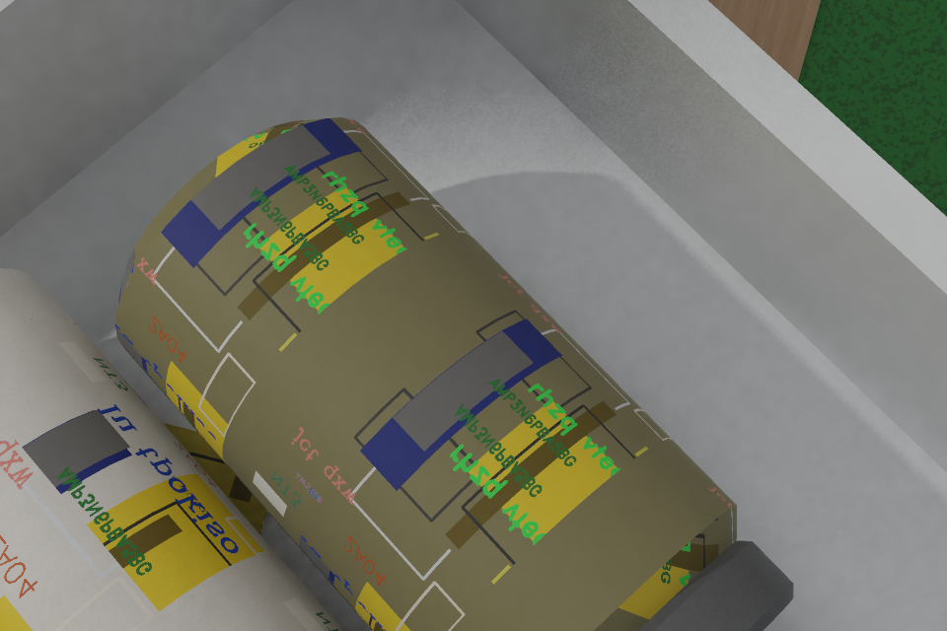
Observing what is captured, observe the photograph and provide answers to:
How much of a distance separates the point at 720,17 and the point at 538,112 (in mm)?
81

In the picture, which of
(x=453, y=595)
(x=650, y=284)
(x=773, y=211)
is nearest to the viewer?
(x=453, y=595)

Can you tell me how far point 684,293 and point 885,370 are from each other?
51 mm

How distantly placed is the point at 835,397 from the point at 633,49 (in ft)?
0.31

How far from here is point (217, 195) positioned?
0.29m

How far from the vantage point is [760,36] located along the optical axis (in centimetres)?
37.8

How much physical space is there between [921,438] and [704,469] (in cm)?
4.8

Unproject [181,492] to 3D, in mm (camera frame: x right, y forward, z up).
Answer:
(-56, 293, -34)

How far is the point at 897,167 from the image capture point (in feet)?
1.20

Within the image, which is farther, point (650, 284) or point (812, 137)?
point (650, 284)

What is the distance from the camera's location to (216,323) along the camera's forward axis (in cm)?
29.0

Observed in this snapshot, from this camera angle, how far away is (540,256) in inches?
14.14

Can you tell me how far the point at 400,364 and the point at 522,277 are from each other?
3.27 inches

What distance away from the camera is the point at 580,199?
0.36 m

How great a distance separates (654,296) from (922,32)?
98mm

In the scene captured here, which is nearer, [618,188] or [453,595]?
[453,595]

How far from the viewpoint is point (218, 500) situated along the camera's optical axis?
0.30 m

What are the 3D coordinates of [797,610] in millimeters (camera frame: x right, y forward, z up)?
(71, 332, -64)

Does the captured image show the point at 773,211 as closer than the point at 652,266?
Yes

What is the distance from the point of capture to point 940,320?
0.29 meters

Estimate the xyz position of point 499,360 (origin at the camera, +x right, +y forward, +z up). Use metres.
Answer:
(0.005, 0.284, -0.008)

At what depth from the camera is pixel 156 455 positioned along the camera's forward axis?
297 mm

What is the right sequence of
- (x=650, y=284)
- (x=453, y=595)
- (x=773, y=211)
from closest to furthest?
(x=453, y=595) < (x=773, y=211) < (x=650, y=284)
